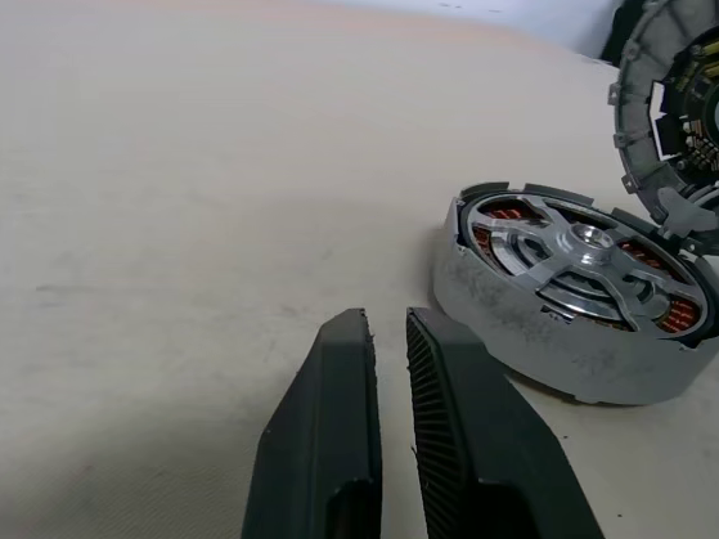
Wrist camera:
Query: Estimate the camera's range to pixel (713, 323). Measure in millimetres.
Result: It's roughly 155 millimetres from the lens.
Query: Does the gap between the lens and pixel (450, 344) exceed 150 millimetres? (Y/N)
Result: N
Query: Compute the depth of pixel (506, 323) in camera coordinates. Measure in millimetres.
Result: Estimated at 148 millimetres.
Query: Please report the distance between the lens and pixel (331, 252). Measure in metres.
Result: It's roughly 0.181 metres from the lens.
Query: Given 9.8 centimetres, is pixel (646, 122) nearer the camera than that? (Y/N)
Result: N
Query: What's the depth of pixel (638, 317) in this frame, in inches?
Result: It's roughly 5.9 inches from the lens.
